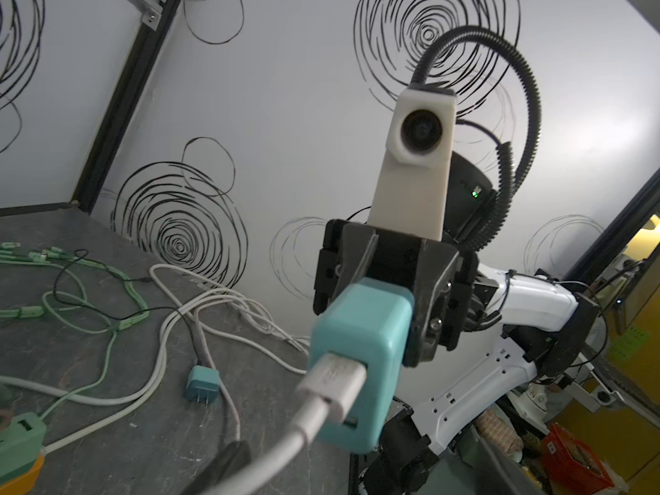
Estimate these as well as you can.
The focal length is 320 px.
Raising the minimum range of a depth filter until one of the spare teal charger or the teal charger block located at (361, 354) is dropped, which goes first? the teal charger block
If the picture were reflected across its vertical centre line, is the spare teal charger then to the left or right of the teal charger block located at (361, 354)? right
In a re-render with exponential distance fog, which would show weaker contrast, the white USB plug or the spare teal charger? the spare teal charger
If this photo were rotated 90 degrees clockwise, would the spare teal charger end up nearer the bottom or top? top
